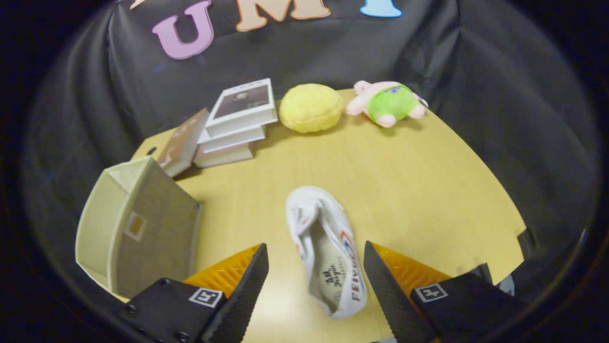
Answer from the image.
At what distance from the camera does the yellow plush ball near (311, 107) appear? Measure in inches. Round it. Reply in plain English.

Its depth is about 18 inches.

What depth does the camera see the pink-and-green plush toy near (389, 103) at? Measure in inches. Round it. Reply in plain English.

Estimated at 17 inches.

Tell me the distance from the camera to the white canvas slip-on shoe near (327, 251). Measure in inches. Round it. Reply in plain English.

Estimated at 10 inches.

